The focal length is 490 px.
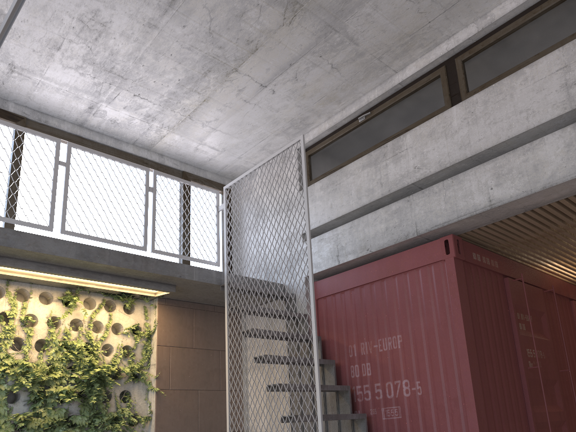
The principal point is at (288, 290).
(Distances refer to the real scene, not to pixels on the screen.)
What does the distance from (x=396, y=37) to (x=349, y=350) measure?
3.20 metres

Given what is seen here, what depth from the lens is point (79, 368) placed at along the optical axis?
206 inches

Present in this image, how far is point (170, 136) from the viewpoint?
623 cm

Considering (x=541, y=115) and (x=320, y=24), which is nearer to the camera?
(x=541, y=115)

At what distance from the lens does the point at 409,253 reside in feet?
16.3

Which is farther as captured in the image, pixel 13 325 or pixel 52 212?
pixel 13 325

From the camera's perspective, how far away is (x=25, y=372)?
15.9 ft

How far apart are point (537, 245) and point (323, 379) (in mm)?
2724

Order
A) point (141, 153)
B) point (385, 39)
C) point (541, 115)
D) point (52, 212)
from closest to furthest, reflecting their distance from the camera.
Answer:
point (541, 115) → point (52, 212) → point (385, 39) → point (141, 153)

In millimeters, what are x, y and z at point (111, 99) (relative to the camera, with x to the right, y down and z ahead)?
(-1969, -2120, 5491)

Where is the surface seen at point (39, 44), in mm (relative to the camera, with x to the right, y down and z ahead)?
(-2357, -2331, 4670)

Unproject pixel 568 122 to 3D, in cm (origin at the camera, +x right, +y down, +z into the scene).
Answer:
(230, -137, 405)

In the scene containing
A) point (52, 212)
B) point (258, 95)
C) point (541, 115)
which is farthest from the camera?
point (258, 95)

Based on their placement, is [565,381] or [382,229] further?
[565,381]

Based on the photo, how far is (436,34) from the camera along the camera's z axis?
4.80 metres

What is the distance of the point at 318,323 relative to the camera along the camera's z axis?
580cm

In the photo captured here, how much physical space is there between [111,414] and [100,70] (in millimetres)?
3594

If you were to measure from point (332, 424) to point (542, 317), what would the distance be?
2729 mm

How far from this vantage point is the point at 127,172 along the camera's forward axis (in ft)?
20.5

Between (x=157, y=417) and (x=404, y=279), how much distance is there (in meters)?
3.10

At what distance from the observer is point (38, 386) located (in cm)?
485

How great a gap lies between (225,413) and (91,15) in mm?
4438

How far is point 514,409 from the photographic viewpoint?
474cm
